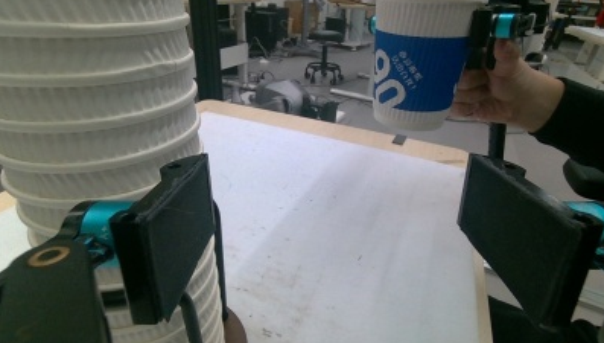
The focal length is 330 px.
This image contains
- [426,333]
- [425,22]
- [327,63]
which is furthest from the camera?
[327,63]

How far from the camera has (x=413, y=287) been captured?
0.313m

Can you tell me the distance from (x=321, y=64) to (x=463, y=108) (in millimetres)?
3097

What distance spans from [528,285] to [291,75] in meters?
3.327

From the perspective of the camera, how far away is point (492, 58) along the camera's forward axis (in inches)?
10.75

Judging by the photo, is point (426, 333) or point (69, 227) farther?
point (426, 333)

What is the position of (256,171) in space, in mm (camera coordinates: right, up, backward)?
(-66, 0, -483)

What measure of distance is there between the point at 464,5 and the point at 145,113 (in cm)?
19.6

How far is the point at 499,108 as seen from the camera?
1.088 ft

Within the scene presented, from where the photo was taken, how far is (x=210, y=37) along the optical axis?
134.6cm

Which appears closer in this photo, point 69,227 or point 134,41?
point 69,227

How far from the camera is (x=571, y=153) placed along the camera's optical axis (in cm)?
36.3

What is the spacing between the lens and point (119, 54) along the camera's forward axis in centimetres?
10.5

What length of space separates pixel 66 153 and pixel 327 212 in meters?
0.322

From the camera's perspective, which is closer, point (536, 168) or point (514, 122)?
point (514, 122)

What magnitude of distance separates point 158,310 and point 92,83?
0.245ft

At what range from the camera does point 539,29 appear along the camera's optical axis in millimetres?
236

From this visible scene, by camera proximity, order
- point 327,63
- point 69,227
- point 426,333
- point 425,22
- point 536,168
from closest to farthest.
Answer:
1. point 69,227
2. point 425,22
3. point 426,333
4. point 536,168
5. point 327,63

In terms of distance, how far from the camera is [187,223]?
8.2cm

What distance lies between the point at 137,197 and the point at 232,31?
126.78 inches

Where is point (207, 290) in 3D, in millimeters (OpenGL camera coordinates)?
(-51, -65, -181)

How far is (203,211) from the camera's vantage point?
0.304ft

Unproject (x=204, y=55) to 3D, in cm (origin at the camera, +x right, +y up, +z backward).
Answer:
(-40.5, 48.3, -137.8)
